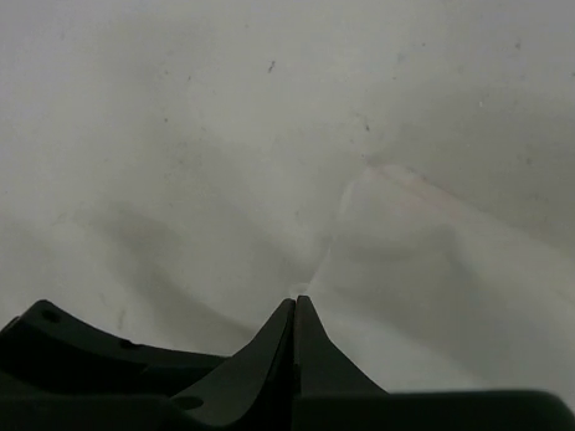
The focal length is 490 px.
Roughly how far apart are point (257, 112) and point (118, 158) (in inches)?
4.66

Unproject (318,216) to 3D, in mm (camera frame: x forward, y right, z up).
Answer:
(204, 13, -1)

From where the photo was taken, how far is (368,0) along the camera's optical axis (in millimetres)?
177

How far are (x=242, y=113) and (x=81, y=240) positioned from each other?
0.183m

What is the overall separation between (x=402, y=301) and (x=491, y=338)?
0.114 feet

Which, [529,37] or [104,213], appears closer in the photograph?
[529,37]

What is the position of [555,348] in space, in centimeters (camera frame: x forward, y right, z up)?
(14.7, 8.5, -4.2)

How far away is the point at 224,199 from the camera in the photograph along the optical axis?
0.242 metres

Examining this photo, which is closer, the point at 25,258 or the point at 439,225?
the point at 439,225

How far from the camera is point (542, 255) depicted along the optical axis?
5.80 inches

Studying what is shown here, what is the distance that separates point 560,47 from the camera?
0.138 meters

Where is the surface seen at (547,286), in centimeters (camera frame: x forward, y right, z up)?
(14.7, 8.1, -2.2)

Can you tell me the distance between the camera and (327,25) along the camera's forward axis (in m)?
0.190

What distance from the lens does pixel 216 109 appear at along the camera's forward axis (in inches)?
9.32

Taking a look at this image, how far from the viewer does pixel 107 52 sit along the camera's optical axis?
29.2cm

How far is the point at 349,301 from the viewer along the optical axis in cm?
19.9

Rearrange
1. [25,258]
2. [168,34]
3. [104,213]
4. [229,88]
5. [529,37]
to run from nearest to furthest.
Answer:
[529,37]
[229,88]
[168,34]
[104,213]
[25,258]

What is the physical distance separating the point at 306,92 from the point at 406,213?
0.065 m

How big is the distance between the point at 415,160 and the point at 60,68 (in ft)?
0.855

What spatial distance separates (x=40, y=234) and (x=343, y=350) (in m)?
0.289

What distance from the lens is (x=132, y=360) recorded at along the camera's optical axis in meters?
0.189

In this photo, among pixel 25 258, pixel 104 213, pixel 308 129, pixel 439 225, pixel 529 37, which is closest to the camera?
pixel 529 37

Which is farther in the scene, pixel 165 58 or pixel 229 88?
pixel 165 58
